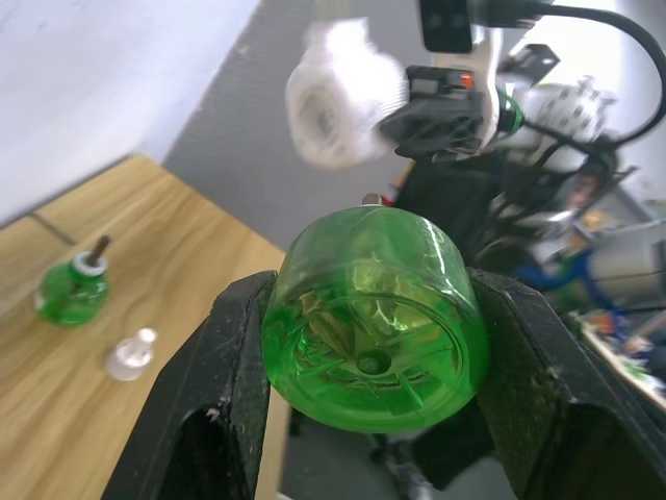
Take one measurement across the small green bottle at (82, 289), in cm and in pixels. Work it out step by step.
Real span ~ 4.4 cm
Endpoints: (66, 263), (96, 312)
Span in pixels = sqrt((96 - 66)**2 + (312 - 263)**2) = 57 px
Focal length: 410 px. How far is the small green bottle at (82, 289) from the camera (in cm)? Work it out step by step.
Depth = focal length * real span / span in pixels = 410 * 4.4 / 57 = 31.6 cm
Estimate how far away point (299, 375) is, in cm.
8.5
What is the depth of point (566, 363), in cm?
6.0
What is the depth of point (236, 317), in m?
0.074
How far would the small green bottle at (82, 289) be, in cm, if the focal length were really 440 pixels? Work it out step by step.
Depth = focal length * real span / span in pixels = 440 * 4.4 / 57 = 34.0 cm
